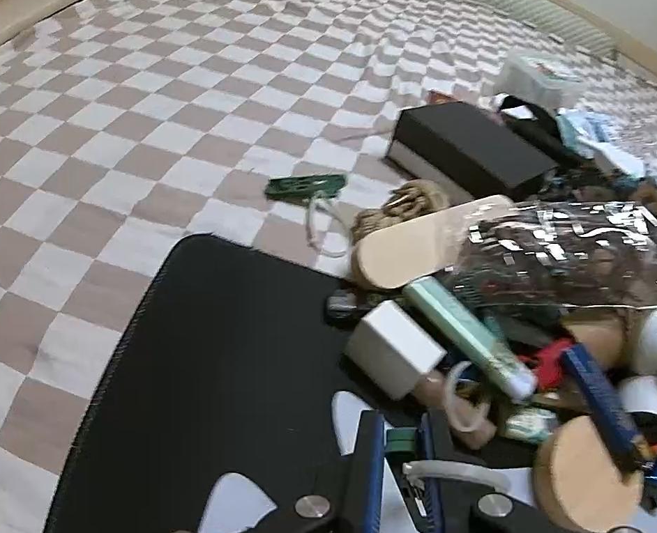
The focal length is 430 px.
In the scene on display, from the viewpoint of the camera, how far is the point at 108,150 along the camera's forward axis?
0.277 meters

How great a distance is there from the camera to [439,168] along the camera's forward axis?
0.324 m

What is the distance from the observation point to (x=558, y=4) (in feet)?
3.084

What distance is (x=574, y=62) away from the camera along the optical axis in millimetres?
800

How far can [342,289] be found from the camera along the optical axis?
0.241 metres

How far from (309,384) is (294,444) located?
0.032 metres

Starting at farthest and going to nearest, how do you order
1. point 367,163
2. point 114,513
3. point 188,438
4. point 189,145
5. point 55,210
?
point 367,163
point 189,145
point 55,210
point 188,438
point 114,513

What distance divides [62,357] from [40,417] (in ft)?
0.103

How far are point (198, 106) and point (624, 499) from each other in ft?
1.370

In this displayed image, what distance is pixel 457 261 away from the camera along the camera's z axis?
0.243m

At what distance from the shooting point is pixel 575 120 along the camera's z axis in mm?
394

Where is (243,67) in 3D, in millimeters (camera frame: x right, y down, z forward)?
(-96, -211, 416)

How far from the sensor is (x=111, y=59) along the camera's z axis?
1.211 feet

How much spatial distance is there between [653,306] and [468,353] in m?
0.128

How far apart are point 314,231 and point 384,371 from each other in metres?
0.107

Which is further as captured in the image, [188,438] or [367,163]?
[367,163]

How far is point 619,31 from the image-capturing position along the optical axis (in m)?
0.929

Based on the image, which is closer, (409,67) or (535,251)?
(535,251)

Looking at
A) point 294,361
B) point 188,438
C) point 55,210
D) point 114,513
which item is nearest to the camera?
point 114,513

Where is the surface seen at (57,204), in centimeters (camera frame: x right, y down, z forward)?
(-17.4, -4.3, 23.2)

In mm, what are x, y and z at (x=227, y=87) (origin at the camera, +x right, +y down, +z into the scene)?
(-101, -172, 380)

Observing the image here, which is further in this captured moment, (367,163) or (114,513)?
(367,163)

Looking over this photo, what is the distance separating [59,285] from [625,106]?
3.178 feet
